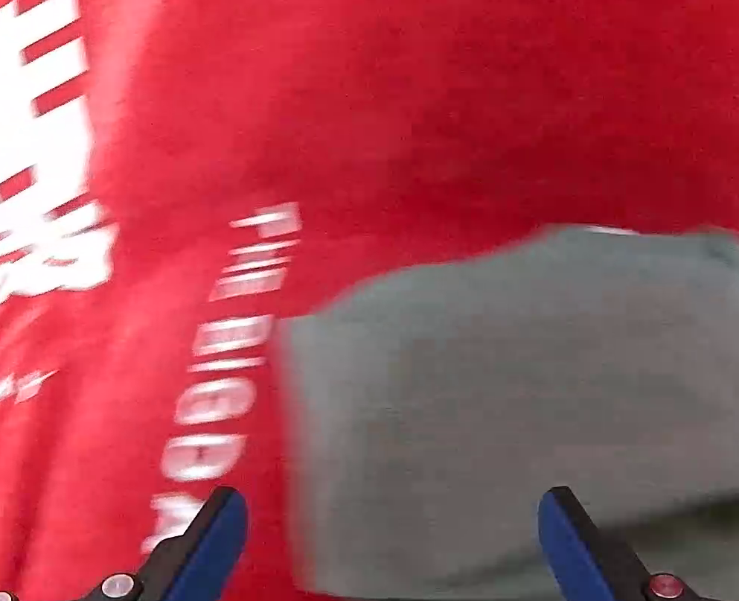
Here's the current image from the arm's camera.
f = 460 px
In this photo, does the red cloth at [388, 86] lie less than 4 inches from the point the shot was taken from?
no

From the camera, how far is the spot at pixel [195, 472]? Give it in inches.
Looks like 9 inches.

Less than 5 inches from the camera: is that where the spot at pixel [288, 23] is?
no

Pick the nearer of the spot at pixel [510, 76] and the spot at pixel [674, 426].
the spot at pixel [674, 426]

